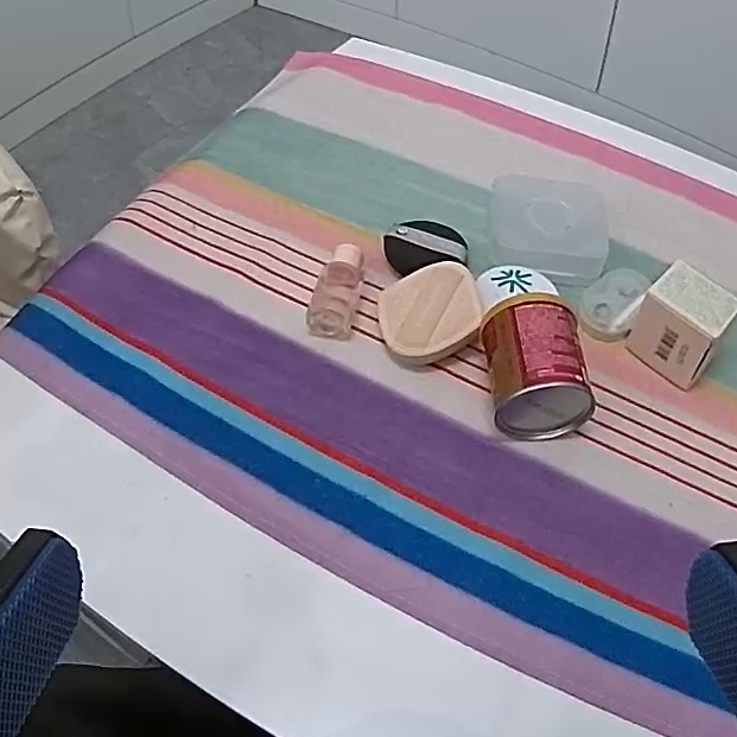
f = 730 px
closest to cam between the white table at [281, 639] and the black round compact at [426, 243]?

The white table.

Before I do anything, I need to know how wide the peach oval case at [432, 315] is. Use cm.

6.1 centimeters.

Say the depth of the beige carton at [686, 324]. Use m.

0.395 meters.

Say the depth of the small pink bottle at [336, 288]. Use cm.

46.1 centimeters.

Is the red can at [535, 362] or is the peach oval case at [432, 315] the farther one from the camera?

The peach oval case.

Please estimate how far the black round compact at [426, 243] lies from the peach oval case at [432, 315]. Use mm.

65 millimeters.

